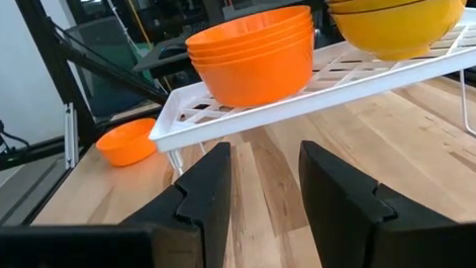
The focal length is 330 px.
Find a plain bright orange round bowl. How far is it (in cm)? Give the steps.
Location: (253, 81)
Endpoints: (208, 88), (312, 62)
Size in the image = sqrt((312 - 208)^2 + (88 - 62)^2) = 107 px
True size ≈ 9.6 cm
Distance = focal length * true size / size in the image = 330 * 9.6 / 107 = 29.6 cm
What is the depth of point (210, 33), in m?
0.348
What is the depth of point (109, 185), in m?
0.553
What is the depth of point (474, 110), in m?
0.447
